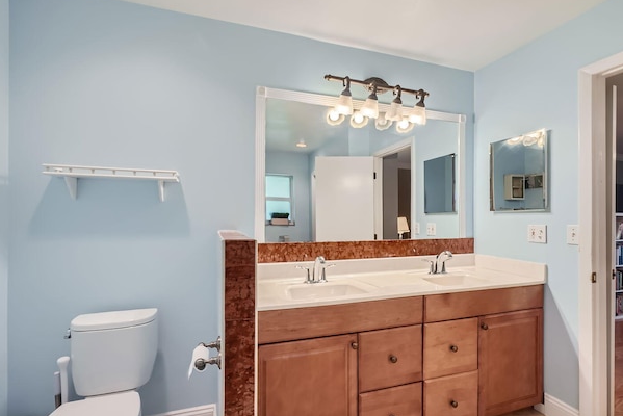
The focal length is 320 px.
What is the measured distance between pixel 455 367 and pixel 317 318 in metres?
0.85

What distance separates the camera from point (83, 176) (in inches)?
62.0

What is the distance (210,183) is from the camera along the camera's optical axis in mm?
1866

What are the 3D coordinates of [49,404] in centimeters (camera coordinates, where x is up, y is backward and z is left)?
(-97, -162, 129)

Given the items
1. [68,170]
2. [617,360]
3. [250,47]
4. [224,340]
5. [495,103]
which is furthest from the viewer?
[617,360]

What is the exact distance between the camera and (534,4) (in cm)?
168

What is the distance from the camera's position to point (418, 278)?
6.66 ft

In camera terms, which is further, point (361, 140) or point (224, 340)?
point (361, 140)

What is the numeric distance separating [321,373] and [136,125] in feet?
5.15

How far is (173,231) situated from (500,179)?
7.06ft

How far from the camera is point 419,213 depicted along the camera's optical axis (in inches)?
90.8

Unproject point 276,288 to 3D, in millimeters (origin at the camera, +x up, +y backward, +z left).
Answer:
(-440, -1763, 191)

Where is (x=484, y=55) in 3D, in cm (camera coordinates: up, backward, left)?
(106, -222, -120)

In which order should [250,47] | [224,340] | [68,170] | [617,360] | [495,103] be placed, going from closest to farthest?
[224,340], [68,170], [250,47], [495,103], [617,360]

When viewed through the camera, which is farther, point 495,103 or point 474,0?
point 495,103

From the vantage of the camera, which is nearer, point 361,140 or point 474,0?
point 474,0

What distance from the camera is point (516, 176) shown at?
2117 mm

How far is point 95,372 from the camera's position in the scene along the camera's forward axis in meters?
1.52

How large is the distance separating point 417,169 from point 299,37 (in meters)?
1.19

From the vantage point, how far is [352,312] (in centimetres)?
151

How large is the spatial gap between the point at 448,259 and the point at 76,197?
2.21 meters

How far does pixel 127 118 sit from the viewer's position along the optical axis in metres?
1.74

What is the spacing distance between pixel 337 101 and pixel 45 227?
1.73m
